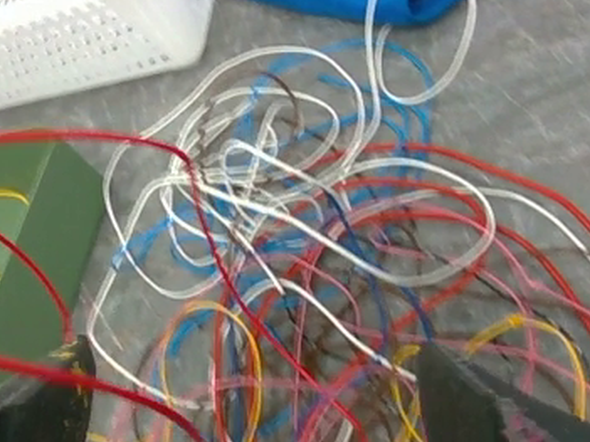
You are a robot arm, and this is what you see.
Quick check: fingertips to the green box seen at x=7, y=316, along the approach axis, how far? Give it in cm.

approximately 12.6cm

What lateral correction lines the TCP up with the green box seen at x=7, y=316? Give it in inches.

left 5.2in

